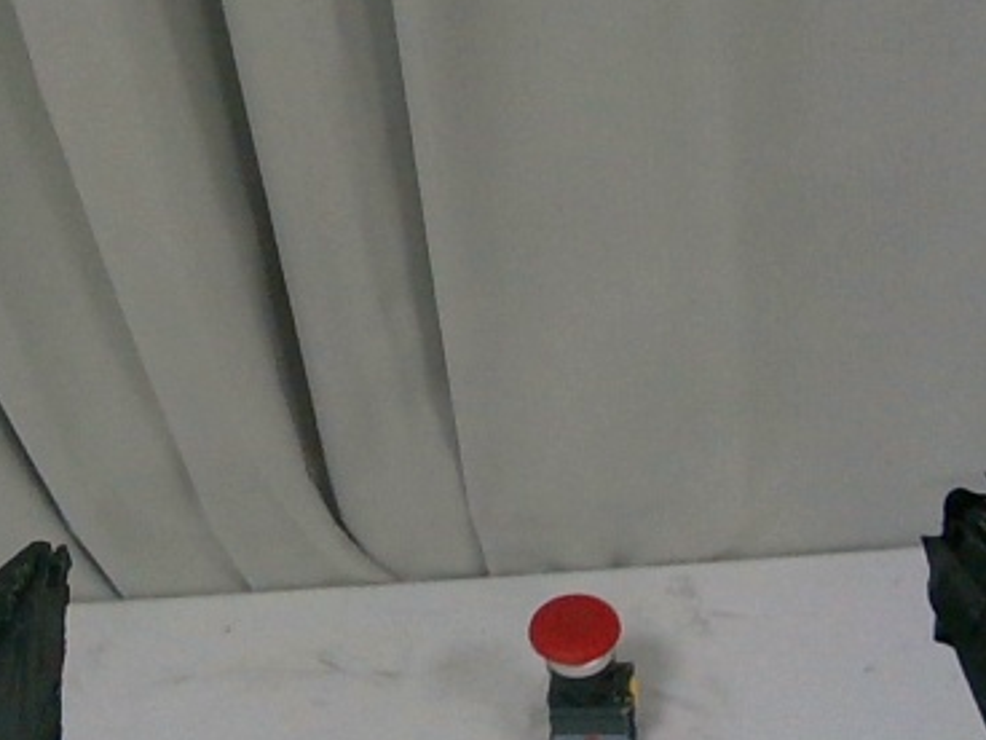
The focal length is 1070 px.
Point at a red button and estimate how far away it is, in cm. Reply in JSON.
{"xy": [574, 628], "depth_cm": 46.6}
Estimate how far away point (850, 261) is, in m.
0.457
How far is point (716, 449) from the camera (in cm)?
52.2
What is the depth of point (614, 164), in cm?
45.0
